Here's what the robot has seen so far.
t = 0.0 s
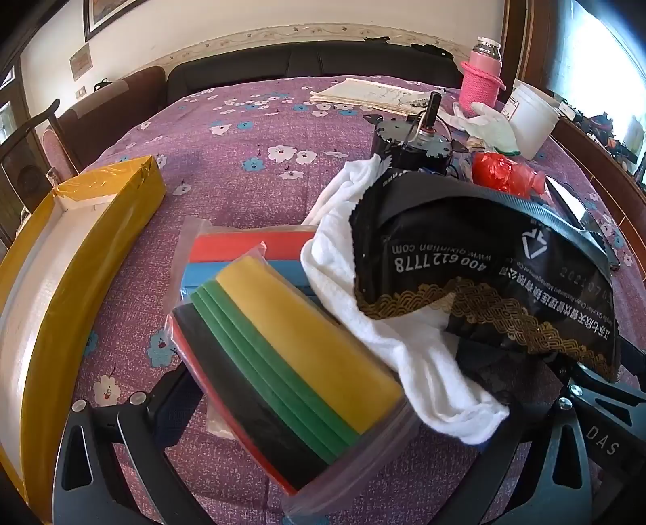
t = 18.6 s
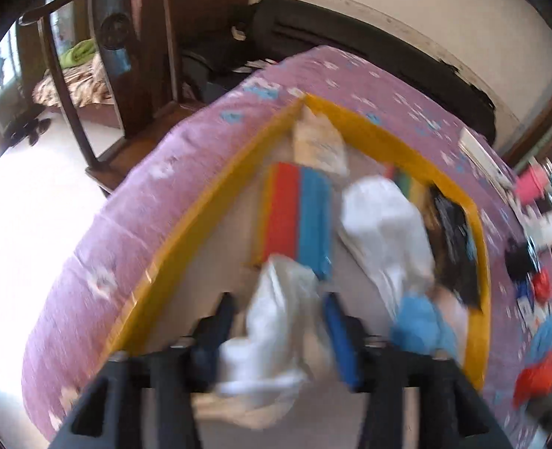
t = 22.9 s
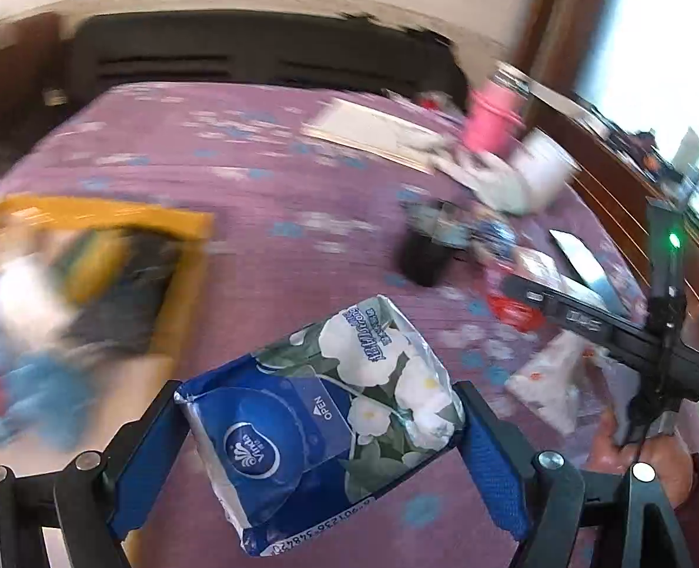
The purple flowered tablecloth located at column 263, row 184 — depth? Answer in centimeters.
Approximately 36.9 cm.
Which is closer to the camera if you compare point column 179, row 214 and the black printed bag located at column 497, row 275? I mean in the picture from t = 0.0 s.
The black printed bag located at column 497, row 275.
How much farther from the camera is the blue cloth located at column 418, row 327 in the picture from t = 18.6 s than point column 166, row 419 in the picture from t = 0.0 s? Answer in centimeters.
4.4 cm.
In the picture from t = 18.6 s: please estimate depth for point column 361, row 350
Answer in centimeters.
Approximately 6.9 cm.
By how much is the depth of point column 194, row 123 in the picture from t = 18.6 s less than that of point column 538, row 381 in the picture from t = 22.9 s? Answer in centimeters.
8.2 cm.
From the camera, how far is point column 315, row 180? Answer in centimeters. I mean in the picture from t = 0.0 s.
Approximately 19.0 cm.
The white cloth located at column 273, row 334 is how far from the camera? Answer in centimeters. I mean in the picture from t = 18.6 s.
Approximately 8.1 cm.
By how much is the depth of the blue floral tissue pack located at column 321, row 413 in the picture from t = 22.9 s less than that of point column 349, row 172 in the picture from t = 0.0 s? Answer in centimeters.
3.0 cm.
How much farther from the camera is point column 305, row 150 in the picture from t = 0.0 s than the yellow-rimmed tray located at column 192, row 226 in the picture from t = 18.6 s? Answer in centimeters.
10.5 cm.
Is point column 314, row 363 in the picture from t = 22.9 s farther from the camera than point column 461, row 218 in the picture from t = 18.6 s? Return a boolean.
False
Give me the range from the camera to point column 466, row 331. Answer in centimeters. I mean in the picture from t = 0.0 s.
Approximately 8.0 cm.
